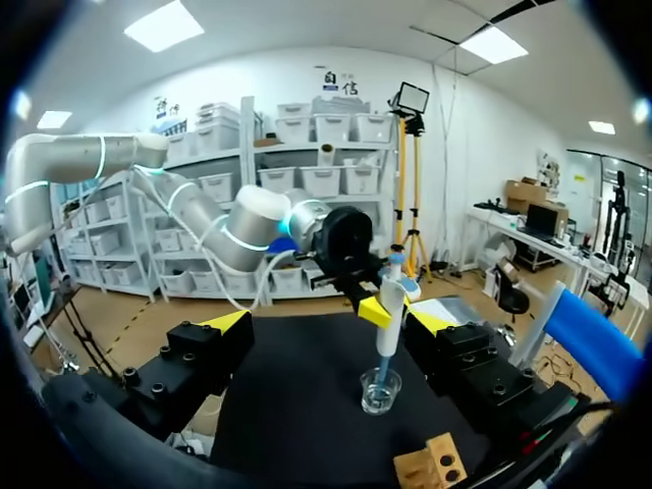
Q1. I need to know if pixel [499, 209] is closer than 1m to the camera. True or false?
A1. false

Q2. What's the camera depth reading for pixel [493, 150]?
A2. 2.17m

Q3. In three-dimensional space, how far apart are pixel [493, 150] and pixel [482, 178]?
A3. 0.51m

Q4. How far from pixel [456, 260] is pixel [499, 209]?
A4. 1.05m

Q5. distance from camera to pixel [217, 250]?
A5. 0.37m

